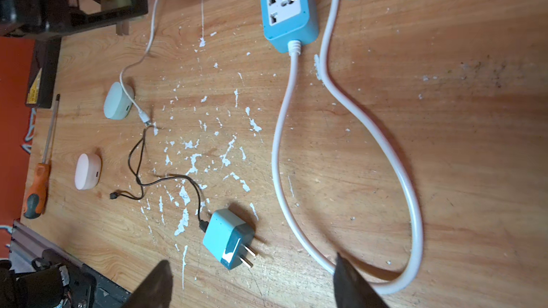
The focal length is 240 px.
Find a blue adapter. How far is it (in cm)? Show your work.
Location: (231, 237)
Edge pixels: (207, 223), (247, 253)
Size in pixels = sqrt((247 - 207)^2 + (253 - 223)^2) = 50 px
Physical size ≈ 5.2 cm
Depth = focal length * physical size / size in pixels = 240 * 5.2 / 50 = 25.0 cm
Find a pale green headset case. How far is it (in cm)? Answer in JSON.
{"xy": [118, 101], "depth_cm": 39.2}
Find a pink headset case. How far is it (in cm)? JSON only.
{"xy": [88, 171], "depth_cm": 41.9}
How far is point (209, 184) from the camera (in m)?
0.307
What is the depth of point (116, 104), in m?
0.394
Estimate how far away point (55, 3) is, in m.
0.175
